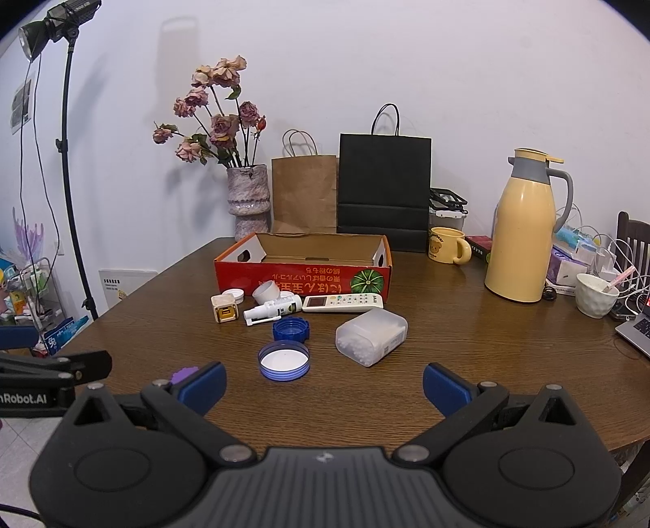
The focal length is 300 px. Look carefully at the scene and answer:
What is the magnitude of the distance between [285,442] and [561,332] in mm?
498

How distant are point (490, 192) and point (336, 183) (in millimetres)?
491

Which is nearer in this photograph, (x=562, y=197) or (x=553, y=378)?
(x=553, y=378)

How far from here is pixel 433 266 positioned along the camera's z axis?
0.713 m

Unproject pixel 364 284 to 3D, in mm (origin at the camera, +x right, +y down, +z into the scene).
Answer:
(66, -14, 522)

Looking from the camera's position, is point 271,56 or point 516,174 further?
point 271,56

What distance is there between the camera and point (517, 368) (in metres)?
0.352

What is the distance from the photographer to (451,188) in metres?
0.838

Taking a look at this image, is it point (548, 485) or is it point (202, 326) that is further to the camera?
point (202, 326)

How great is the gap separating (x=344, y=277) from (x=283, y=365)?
20.9 centimetres

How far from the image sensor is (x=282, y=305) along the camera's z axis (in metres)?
0.482

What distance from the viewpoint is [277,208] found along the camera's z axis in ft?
2.965

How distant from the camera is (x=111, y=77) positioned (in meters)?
0.773

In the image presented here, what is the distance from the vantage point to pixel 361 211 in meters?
0.806

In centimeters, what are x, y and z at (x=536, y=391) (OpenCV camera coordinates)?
(27.2, 12.8, 30.7)

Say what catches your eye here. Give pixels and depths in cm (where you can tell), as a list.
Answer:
- blue-rimmed lid [283, 360]: 38.0 cm
- empty red cardboard box [284, 276]: 53.3 cm
- thermos jug [522, 232]: 48.2 cm
- yellow mug [447, 244]: 72.0 cm
- white remote [343, 303]: 49.7 cm
- purple ridged cap [185, 374]

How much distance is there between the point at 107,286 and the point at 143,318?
3.429ft

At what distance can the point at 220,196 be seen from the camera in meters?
0.962
